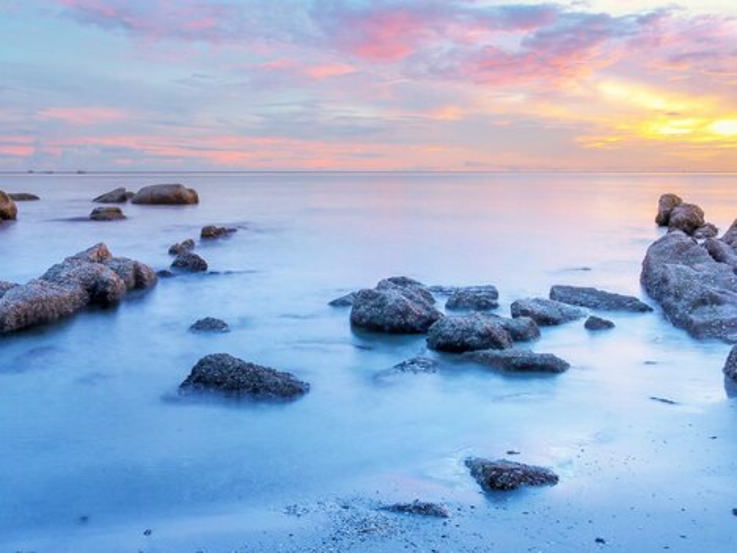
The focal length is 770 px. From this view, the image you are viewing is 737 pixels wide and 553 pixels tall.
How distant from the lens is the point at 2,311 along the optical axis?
10.8m

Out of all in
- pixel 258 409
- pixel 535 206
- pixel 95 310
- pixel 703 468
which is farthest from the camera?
pixel 535 206

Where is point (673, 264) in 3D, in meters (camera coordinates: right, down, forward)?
(5.60, -0.22, 14.30)

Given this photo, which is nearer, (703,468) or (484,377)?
(703,468)

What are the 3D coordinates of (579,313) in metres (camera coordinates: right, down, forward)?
(3.41, 0.60, 12.56)

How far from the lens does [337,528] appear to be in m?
5.32

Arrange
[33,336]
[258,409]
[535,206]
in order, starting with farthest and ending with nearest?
[535,206]
[33,336]
[258,409]

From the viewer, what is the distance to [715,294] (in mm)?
12402

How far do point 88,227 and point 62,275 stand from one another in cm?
1920

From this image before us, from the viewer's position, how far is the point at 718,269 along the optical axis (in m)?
13.5

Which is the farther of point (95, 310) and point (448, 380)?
point (95, 310)

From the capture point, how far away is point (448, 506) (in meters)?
5.60

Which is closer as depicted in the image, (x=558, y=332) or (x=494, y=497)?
(x=494, y=497)

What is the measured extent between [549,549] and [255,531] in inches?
78.0

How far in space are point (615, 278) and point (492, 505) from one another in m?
13.8

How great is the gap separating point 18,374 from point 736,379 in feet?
27.5

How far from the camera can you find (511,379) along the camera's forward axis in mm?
8885

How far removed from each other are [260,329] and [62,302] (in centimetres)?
320

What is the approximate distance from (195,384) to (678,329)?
7.48 metres

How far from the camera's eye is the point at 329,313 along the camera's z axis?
521 inches

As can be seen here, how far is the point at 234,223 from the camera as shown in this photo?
33249 mm

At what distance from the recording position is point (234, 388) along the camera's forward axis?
8.20m

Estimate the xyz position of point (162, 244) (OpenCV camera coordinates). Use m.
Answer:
(-6.58, -1.03, 24.29)
